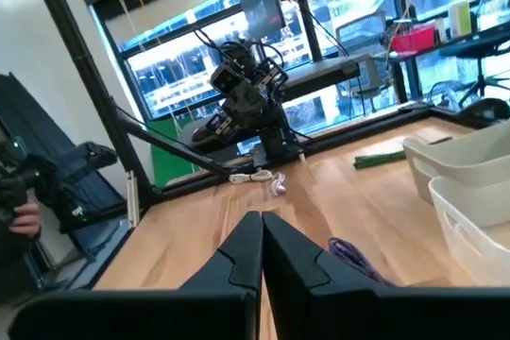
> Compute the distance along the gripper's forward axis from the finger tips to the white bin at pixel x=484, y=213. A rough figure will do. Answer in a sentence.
The gripper's remaining advance to be level with the white bin at pixel x=484, y=213 is 19 cm.
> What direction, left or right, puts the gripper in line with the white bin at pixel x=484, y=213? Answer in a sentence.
Horizontally, the white bin at pixel x=484, y=213 is offset from the gripper to the right.
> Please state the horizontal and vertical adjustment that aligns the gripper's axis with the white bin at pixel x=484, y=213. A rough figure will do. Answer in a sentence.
The sideways and vertical offset from the gripper's axis to the white bin at pixel x=484, y=213 is 26 cm to the right and 10 cm down.
